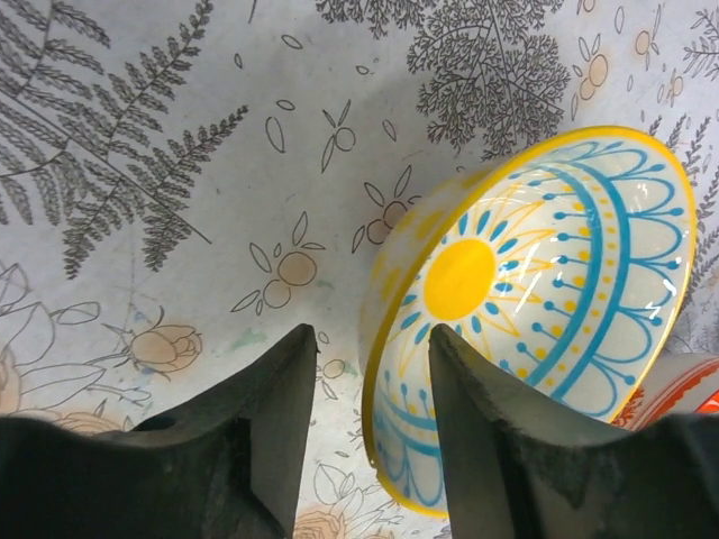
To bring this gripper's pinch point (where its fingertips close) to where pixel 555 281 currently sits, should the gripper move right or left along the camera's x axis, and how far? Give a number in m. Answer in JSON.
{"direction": "right", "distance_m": 0.070}

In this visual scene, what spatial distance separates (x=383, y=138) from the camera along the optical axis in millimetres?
148

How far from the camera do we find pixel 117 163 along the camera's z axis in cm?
11.8

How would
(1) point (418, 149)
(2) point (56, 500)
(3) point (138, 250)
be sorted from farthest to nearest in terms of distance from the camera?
(1) point (418, 149)
(3) point (138, 250)
(2) point (56, 500)

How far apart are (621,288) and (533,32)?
0.305 ft

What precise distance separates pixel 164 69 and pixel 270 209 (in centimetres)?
4.4

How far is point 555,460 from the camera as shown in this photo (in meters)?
0.043

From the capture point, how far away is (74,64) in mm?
107

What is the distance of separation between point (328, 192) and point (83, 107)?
2.56 inches

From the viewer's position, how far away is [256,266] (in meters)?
0.145

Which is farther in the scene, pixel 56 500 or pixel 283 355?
pixel 283 355

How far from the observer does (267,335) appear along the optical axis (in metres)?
0.156

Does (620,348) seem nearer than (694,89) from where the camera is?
Yes

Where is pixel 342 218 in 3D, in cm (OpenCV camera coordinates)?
(-0.5, -1.6, 15.2)

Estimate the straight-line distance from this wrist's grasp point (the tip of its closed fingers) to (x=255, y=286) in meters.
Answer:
0.038

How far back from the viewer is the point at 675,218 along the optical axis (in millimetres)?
151

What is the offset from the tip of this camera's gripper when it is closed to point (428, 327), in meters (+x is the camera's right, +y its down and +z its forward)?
(0.022, 0.001, 0.030)

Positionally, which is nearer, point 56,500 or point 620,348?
point 56,500

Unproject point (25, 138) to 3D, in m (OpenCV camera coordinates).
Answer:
(-0.073, -0.029, 0.108)

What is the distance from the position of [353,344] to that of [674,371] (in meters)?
0.154

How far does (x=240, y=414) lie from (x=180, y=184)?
0.229ft

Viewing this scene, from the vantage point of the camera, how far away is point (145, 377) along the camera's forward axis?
0.142 m

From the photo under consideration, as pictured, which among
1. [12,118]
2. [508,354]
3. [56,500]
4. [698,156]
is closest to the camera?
[56,500]

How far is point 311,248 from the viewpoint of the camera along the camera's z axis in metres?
0.151

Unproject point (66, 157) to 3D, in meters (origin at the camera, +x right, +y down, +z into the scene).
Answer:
(-0.067, -0.026, 0.113)

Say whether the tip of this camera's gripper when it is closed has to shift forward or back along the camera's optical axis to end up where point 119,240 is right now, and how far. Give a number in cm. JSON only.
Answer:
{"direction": "back", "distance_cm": 2.4}

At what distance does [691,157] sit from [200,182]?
0.224m
